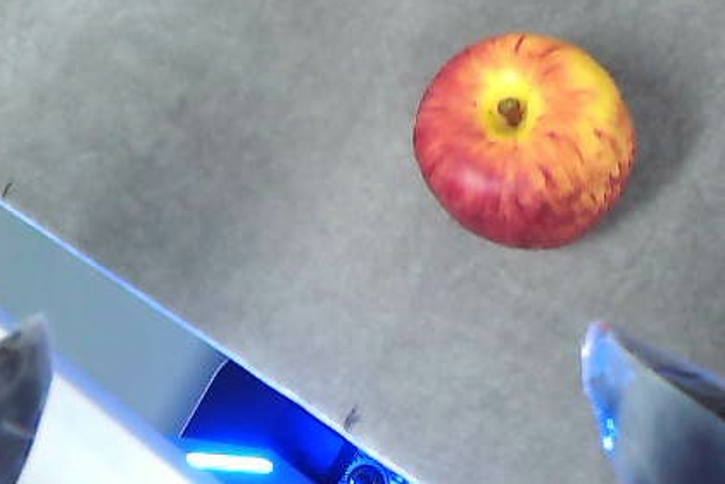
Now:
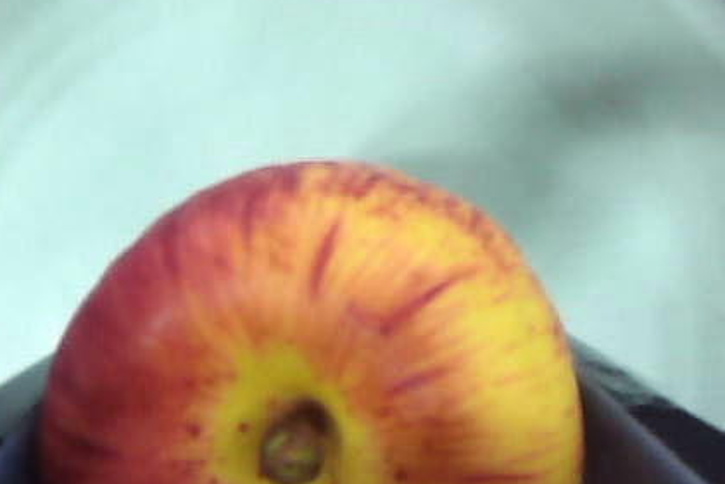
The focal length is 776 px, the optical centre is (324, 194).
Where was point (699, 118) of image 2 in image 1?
out of view
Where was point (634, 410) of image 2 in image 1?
on the gripper
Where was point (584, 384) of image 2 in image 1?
on the gripper
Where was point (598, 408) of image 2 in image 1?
on the gripper
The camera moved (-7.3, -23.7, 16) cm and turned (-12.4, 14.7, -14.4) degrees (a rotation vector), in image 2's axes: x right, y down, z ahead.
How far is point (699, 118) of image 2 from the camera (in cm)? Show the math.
Match in image 1: out of view, so can't triangulate
Depth by eye ≈ 17.0 cm
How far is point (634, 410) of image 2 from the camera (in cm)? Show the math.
Match in image 1: it moves with the camera, so can't triangulate
Depth by eye ≈ 10.2 cm
